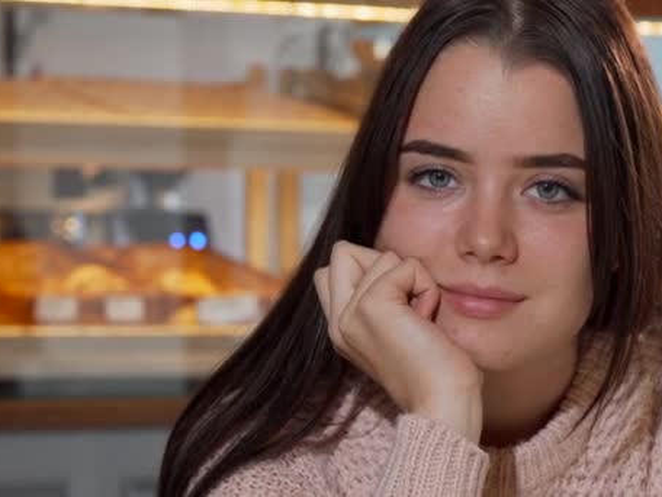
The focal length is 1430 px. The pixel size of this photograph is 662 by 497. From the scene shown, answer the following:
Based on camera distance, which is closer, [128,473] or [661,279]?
[661,279]

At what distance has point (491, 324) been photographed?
4.34 feet

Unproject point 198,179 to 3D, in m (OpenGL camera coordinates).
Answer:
(-0.24, 0.13, -2.60)

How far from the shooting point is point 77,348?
2.56 metres

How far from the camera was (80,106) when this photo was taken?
8.24 ft

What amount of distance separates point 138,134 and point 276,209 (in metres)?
0.30

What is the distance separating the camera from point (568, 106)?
4.30 ft

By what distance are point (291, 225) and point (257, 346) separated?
47.4 inches

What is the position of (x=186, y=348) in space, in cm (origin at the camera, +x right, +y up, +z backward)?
(-26, -18, -262)

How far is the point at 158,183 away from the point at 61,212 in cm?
18

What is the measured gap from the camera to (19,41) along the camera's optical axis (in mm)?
2495

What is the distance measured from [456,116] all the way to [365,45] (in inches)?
52.0

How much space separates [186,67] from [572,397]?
4.29 feet

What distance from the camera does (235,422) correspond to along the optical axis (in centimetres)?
142

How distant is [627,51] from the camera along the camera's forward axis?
1.36 metres

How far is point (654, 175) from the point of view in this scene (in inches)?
54.8

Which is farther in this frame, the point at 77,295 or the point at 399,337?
the point at 77,295

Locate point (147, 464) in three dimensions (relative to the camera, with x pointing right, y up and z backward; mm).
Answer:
(-331, -389, -2584)

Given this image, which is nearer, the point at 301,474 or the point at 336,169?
the point at 301,474

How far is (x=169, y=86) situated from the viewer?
8.47 feet

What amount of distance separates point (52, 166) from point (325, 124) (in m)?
0.49
